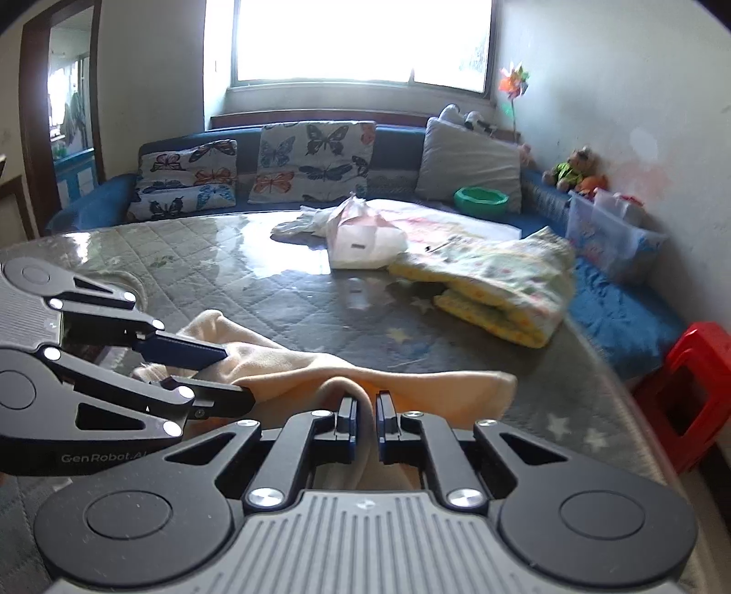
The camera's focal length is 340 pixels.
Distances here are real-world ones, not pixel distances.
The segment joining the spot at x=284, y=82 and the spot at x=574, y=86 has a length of 74.6 inches.
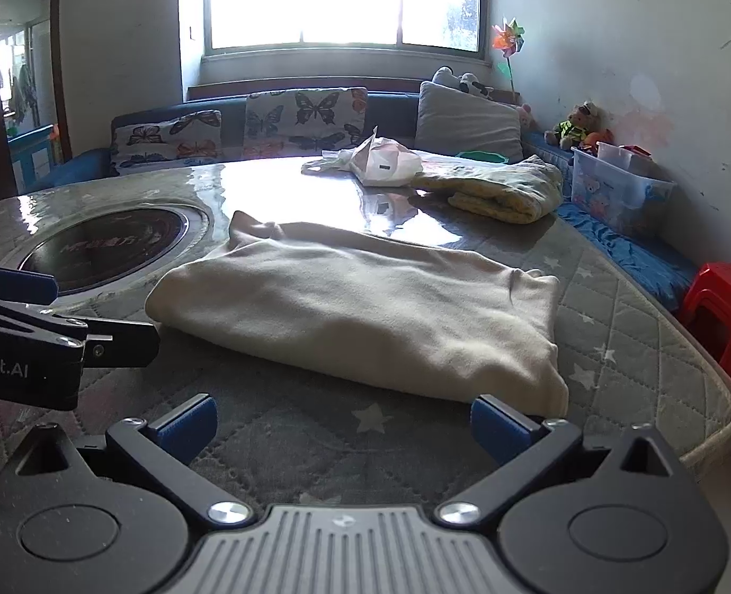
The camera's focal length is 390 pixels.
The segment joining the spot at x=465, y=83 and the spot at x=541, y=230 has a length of 72.8 inches.
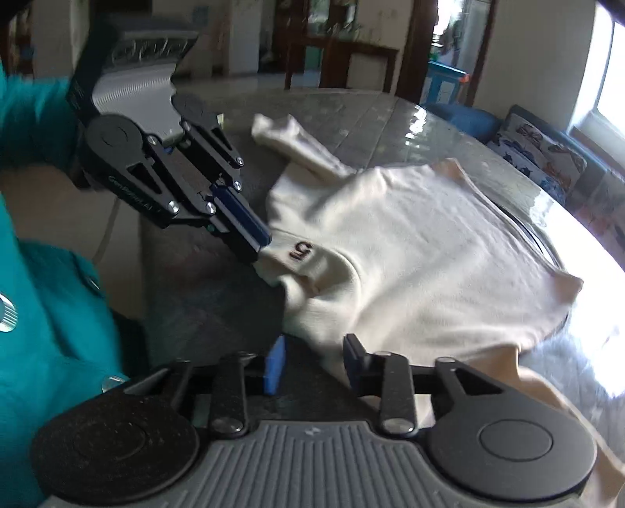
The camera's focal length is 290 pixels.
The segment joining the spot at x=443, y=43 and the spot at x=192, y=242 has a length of 161.6 inches.
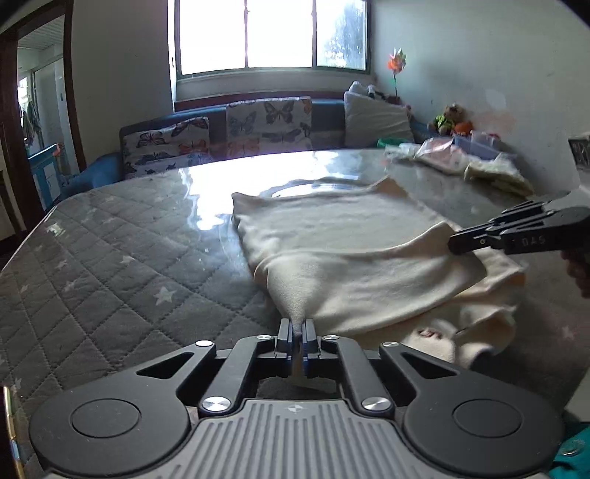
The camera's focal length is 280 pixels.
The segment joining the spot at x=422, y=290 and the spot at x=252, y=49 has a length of 110.8 inches.
